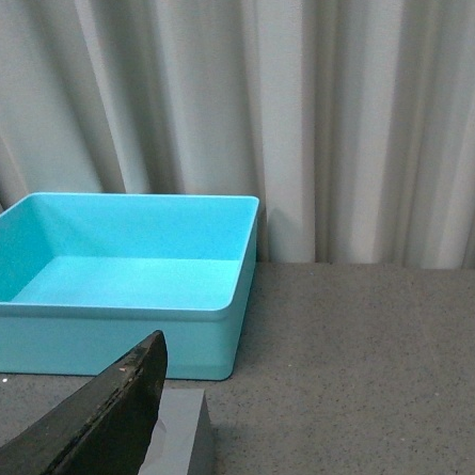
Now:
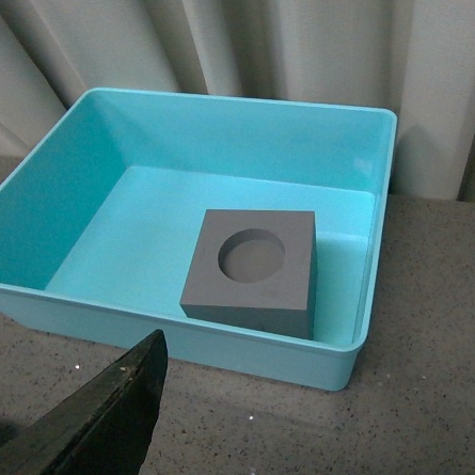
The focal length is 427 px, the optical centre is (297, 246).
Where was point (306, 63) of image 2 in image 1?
[196, 169]
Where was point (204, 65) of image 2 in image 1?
[123, 172]
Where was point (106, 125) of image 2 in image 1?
[40, 221]
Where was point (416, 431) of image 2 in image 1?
[283, 397]
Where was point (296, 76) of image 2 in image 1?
[189, 178]
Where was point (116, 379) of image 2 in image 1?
on the gripper
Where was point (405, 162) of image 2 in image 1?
[273, 237]
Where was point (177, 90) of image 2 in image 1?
[101, 190]
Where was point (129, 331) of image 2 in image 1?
[54, 339]
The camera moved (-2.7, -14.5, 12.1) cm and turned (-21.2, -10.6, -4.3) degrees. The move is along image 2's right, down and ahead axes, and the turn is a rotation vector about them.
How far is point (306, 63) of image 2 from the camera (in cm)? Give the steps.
Match in image 1: (196, 169)
Lens distortion: small
Corrected for the turn = (196, 169) rotated by (21.2, 10.6, 4.3) degrees = (282, -16)
Parallax in y = -16 - 63 = -79 px
Pixels from centre = -16 - 246 = -262 px
Depth = (focal length × move down - pixels from centre × move ahead) / parallax = (427 × (-14.5) - (-262) × 12.1) / (-79) = (-6191.5 - (-3170.2)) / (-79) = -3021.3 / (-79) = 38.2 cm
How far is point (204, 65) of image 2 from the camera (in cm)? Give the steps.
Match in image 1: (123, 172)
Lens distortion: small
Corrected for the turn = (123, 172) rotated by (21.2, 10.6, 4.3) degrees = (204, -13)
Parallax in y = -13 - 65 = -78 px
Pixels from centre = -13 - 246 = -259 px
Depth = (focal length × move down - pixels from centre × move ahead) / parallax = (427 × (-14.5) - (-259) × 12.1) / (-78) = (-6191.5 - (-3133.9)) / (-78) = -3057.6 / (-78) = 39.2 cm
